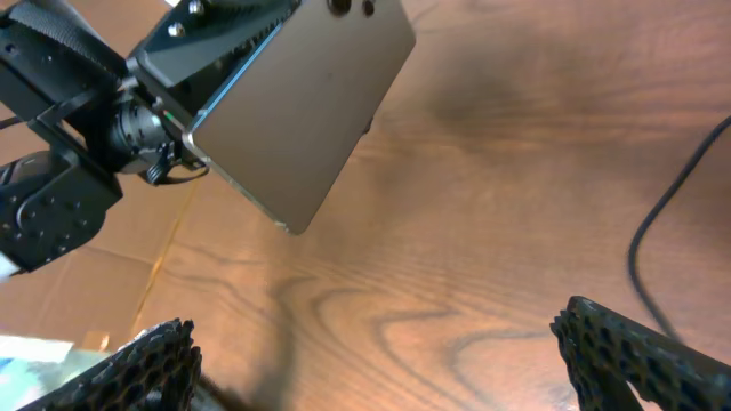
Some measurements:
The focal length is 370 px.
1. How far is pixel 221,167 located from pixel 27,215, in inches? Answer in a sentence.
The estimated distance from pixel 27,215 to pixel 221,167 is 6.3 inches.
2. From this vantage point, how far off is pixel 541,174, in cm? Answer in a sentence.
From where the picture was taken, pixel 541,174 is about 36.1 centimeters away.
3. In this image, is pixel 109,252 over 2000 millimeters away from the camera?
Nope
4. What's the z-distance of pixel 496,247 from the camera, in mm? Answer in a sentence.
From the lens, pixel 496,247 is about 363 millimeters away.
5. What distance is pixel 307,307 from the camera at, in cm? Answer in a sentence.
The z-distance from the camera to pixel 307,307 is 50.1 centimeters.
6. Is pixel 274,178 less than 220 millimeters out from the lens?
Yep
